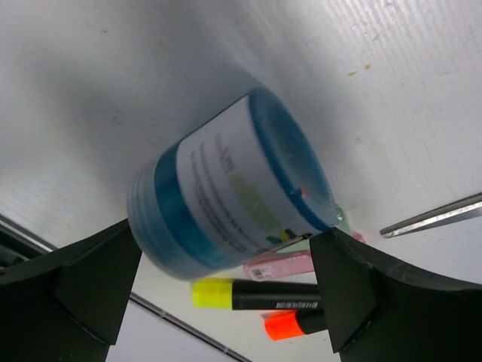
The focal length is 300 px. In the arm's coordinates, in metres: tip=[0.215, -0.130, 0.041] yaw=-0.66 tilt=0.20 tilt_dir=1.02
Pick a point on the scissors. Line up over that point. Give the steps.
Scissors: pixel (465, 209)
Where the gripper would land: (227, 180)
Offset right in the image ≈ 0.140 m
Offset up in the image ≈ -0.014 m
Image right, in the arm's axes = (cos(yaw), sin(yaw)) = (cos(-0.66), sin(-0.66)) = (0.790, -0.613)
Image up, in the arm's axes = (-sin(yaw), cos(yaw)) = (0.613, 0.790)
Move = offset right × image right + offset up × image up = 0.140 × (0.790, -0.613) + (-0.014) × (0.613, 0.790) = (0.102, -0.097) m
Goal = tip + move = (0.215, -0.130) + (0.102, -0.097) = (0.317, -0.227) m
Distance to move = √(0.102² + (-0.097)²) = 0.141 m
Already lined up (within 0.02 m)? 0.141 ≥ 0.02, so no
